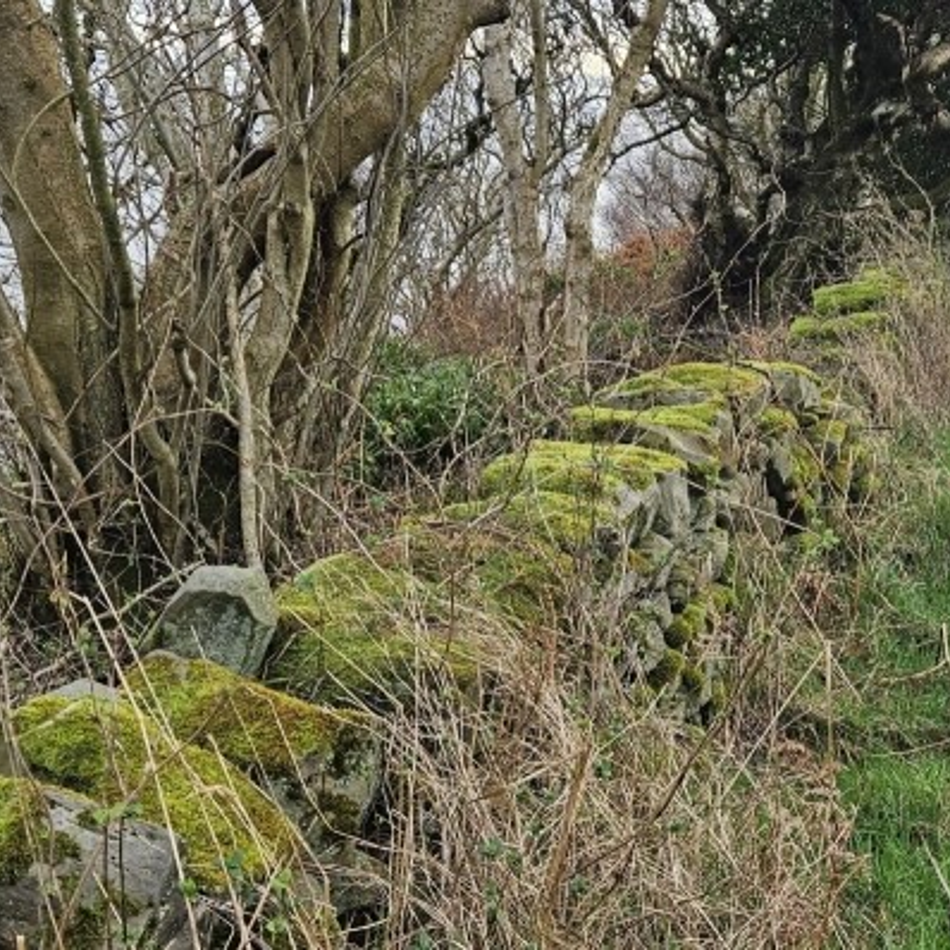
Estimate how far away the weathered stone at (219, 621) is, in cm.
285.5
